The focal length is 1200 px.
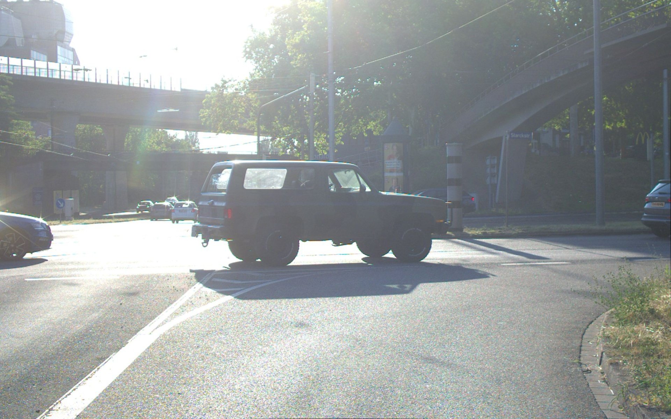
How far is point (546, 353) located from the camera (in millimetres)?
11134

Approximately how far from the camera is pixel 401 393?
8935 millimetres

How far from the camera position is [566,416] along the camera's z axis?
804 centimetres

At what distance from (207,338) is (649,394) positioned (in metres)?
4.99

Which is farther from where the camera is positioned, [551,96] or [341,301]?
[551,96]

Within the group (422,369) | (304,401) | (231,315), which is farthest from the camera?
(231,315)

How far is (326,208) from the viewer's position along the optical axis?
72.6 ft

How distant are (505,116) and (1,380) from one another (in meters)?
63.7

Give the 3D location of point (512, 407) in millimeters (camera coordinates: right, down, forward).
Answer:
(1251, 1402, 8345)

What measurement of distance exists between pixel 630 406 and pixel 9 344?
20.0ft

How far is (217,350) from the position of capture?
10991 millimetres

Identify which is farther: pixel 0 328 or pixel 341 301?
pixel 341 301

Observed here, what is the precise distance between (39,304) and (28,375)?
5.72 meters

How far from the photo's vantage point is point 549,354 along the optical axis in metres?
10.9

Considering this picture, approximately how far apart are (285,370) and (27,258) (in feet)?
52.0

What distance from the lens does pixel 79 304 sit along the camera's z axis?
1519 centimetres

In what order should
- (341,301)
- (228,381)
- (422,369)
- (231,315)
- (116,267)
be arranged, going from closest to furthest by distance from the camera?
(228,381) < (422,369) < (231,315) < (341,301) < (116,267)

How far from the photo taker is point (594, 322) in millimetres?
13568

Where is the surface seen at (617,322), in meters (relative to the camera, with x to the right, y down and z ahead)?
(2.96, 1.22, 12.47)

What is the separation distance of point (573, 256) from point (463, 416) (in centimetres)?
1703

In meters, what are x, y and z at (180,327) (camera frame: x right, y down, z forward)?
(-1.63, 1.30, 12.80)

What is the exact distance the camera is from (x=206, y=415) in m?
7.96

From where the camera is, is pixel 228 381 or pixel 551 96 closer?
pixel 228 381
